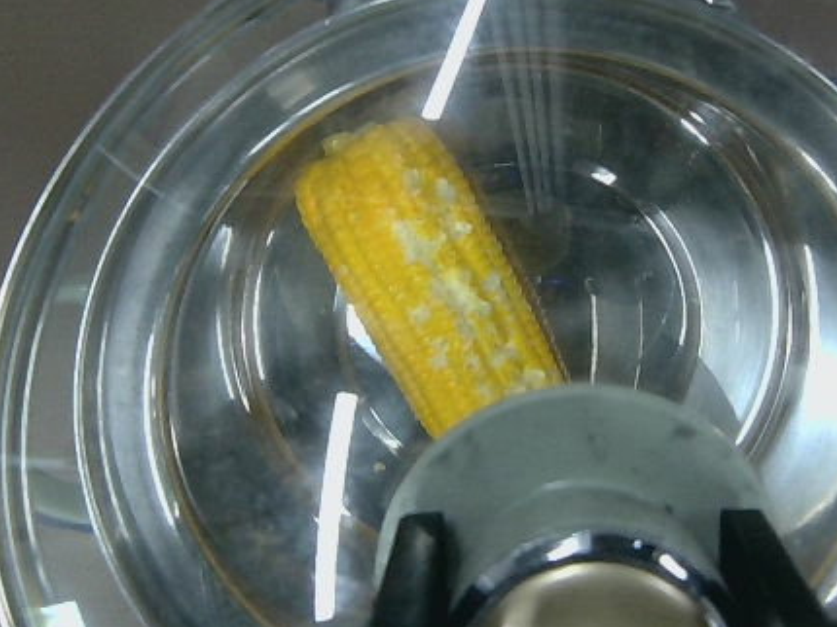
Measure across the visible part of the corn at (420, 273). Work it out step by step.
Real span: about 4.7 cm
Opposite edges: (357, 307), (493, 235)
Span in pixels = sqrt((493 - 357)^2 + (307 - 235)^2) = 154 px
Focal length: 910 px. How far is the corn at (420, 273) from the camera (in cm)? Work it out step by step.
Depth = focal length * real span / span in pixels = 910 * 4.7 / 154 = 27.8 cm
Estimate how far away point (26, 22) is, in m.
0.341
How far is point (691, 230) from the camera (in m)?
0.293
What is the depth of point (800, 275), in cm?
27.2
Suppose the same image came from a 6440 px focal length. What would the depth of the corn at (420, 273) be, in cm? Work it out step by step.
Depth = focal length * real span / span in pixels = 6440 * 4.7 / 154 = 196.5 cm
